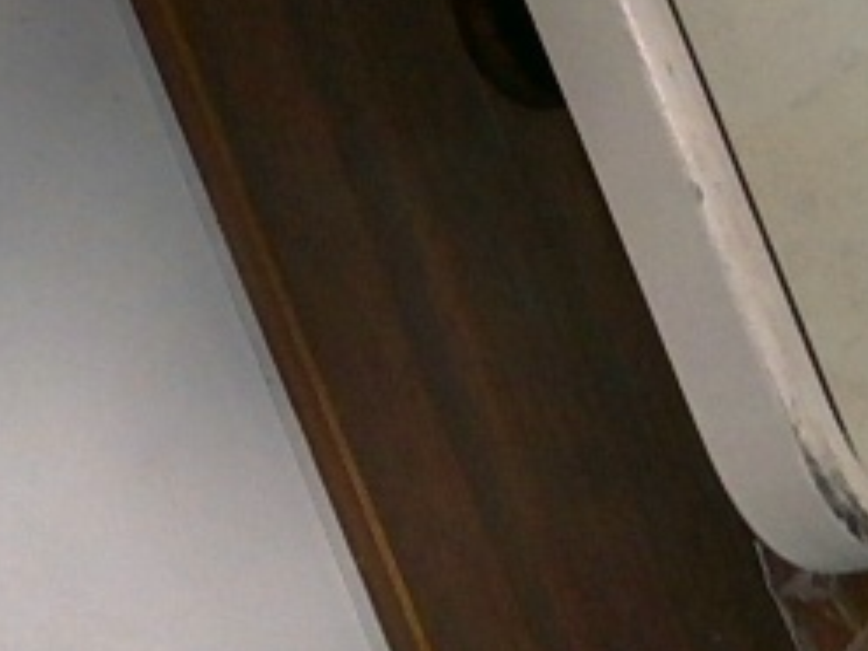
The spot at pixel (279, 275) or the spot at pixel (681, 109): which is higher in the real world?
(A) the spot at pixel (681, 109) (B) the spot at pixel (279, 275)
A
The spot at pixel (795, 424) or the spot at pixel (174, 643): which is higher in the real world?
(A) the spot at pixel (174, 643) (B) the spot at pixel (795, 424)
B
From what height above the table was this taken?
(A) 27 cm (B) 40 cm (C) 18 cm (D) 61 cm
A
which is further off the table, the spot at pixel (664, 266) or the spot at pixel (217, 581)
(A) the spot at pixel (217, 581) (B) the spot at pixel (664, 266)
B
